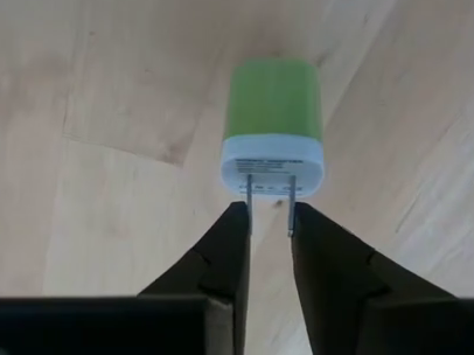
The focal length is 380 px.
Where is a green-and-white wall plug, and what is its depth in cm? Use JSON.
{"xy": [276, 124], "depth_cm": 9.9}
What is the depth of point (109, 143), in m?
0.146
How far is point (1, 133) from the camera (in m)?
0.141
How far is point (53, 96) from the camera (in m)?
0.133
